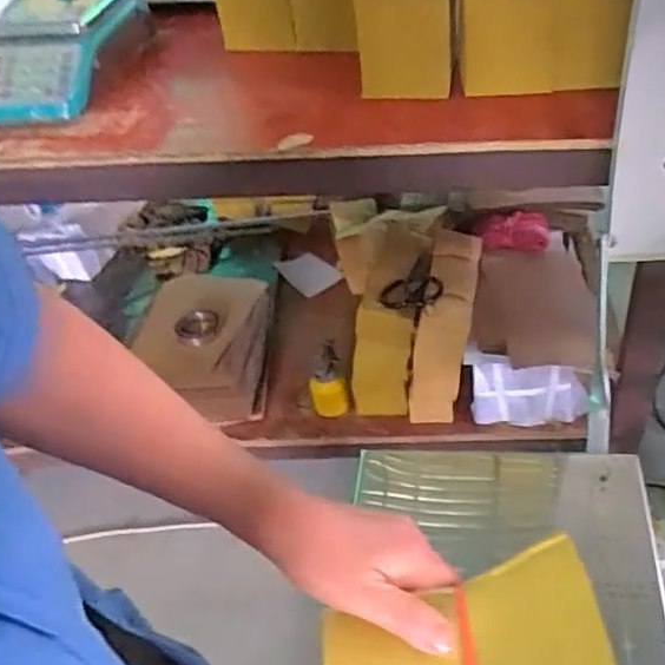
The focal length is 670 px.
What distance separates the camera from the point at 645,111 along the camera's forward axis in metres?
0.581

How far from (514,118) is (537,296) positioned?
0.357 metres

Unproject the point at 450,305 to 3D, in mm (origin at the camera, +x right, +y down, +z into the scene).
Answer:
(192, -40, 1031)

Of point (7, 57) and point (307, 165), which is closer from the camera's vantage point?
point (307, 165)

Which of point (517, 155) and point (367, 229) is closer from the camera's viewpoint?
point (517, 155)

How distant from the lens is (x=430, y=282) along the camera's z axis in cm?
106.3

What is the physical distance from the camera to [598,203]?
120.9 centimetres

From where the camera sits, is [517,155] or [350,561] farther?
[517,155]

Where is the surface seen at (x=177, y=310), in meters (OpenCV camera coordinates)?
(-0.278, -0.037, 1.331)

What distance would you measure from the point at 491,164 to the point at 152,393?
541mm

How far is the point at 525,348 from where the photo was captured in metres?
1.011

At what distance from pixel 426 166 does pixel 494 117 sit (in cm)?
10.5

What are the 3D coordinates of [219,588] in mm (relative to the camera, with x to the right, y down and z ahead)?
(-188, 456, 1206)

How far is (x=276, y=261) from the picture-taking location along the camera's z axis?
62.22 inches

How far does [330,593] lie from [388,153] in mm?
577

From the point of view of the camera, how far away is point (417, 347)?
3.454 feet

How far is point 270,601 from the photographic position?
1196mm

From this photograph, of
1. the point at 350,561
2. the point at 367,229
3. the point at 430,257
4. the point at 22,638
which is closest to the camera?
the point at 22,638

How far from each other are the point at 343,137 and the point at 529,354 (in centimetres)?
43.2

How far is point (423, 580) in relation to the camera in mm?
384

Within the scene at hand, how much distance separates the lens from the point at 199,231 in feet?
5.225

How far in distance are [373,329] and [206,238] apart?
2.147 ft

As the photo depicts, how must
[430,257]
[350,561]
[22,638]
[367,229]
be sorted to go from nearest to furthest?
[22,638]
[350,561]
[430,257]
[367,229]
